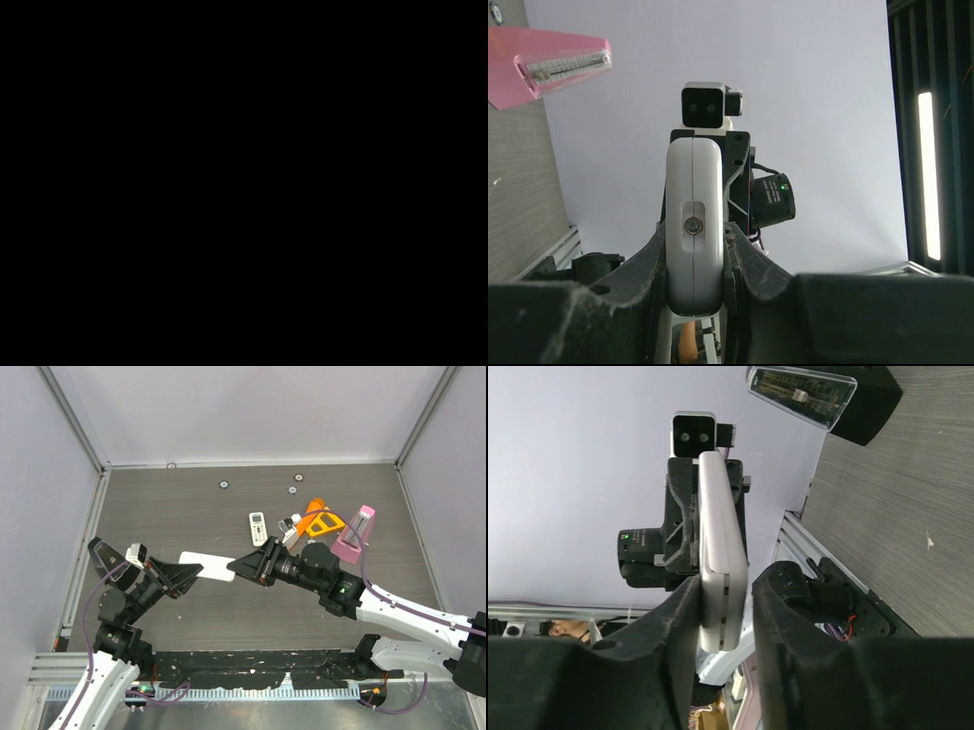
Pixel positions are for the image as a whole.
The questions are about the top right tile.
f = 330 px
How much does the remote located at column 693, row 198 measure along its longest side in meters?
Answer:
0.053
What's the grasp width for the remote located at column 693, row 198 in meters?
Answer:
0.017
